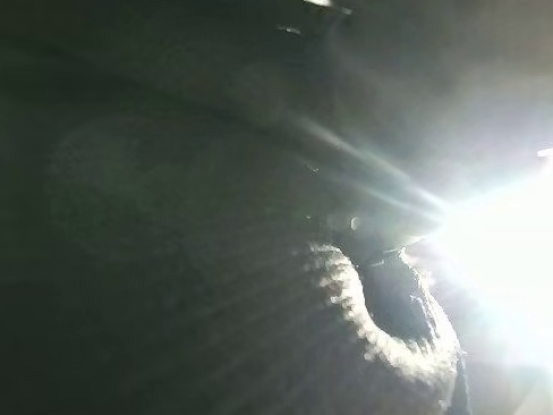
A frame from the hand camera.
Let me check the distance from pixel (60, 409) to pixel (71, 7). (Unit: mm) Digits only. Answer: 55
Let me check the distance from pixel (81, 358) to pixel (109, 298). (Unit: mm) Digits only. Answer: 7
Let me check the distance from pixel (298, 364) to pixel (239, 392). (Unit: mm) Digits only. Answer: 8
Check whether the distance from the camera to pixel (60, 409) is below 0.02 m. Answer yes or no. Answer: no
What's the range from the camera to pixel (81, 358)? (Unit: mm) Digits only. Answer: 35
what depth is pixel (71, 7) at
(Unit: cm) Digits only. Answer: 5.5
